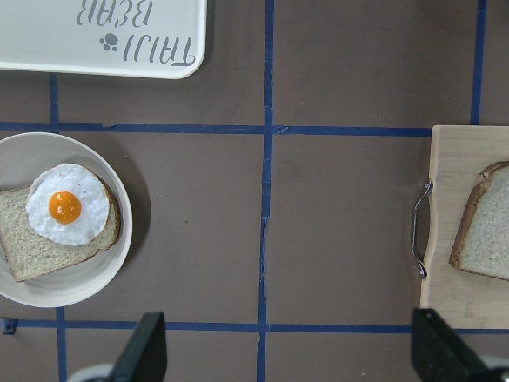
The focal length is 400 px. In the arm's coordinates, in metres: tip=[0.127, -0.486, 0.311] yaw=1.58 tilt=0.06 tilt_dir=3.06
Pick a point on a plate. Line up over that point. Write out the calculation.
Plate: at (15, 160)
Where the gripper would land: (265, 209)
Error right in the image ≈ -0.280 m
Error up in the image ≈ 0.065 m
Image right, in the arm's axes = (cos(yaw), sin(yaw)) = (cos(1.58), sin(1.58)) = (-0.009, 1.000)
Image up, in the arm's axes = (-sin(yaw), cos(yaw)) = (-1.000, -0.009)
Move = error right * image right + error up * image up = -0.280 * (-0.009, 1.000) + 0.065 * (-1.000, -0.009) = (-0.062, -0.281) m
Goal = tip + move = (0.127, -0.486) + (-0.062, -0.281) = (0.065, -0.767) m
Length of the move = sqrt((-0.062)^2 + (-0.281)^2) = 0.288 m
Already lined up (within 0.02 m)? 0.288 >= 0.02, so no
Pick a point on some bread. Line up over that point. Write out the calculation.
Bread: at (492, 246)
Where the gripper would land: (265, 209)
Error right in the image ≈ 0.257 m
Error up in the image ≈ -0.046 m
Image right, in the arm's axes = (cos(yaw), sin(yaw)) = (cos(1.58), sin(1.58)) = (-0.009, 1.000)
Image up, in the arm's axes = (-sin(yaw), cos(yaw)) = (-1.000, -0.009)
Move = error right * image right + error up * image up = 0.257 * (-0.009, 1.000) + (-0.046) * (-1.000, -0.009) = (0.044, 0.257) m
Goal = tip + move = (0.127, -0.486) + (0.044, 0.257) = (0.171, -0.229) m
Length of the move = sqrt(0.044^2 + 0.257^2) = 0.261 m
Already lined up (within 0.02 m)? 0.261 >= 0.02, so no
